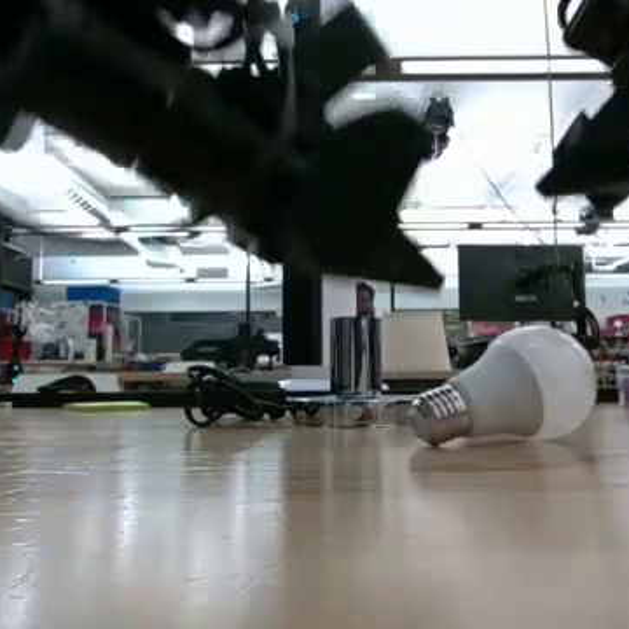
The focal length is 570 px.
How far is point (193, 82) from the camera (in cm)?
22.7
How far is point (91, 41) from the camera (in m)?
0.21
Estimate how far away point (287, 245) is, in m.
0.21
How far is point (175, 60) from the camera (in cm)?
22.6
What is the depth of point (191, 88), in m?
0.23
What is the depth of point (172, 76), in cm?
22.3
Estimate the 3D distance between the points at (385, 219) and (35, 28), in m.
0.15
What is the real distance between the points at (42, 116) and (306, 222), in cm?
12.6
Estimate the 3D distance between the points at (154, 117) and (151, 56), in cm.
2.3
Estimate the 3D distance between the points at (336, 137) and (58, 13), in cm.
11.4
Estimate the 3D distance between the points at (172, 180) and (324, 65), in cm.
8.1
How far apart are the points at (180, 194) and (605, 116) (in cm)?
21.7
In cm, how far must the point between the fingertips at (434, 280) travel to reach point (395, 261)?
3.3
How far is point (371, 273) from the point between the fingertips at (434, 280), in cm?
4.6
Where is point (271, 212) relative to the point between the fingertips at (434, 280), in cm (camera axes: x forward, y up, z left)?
-5.4, 2.6, 8.1
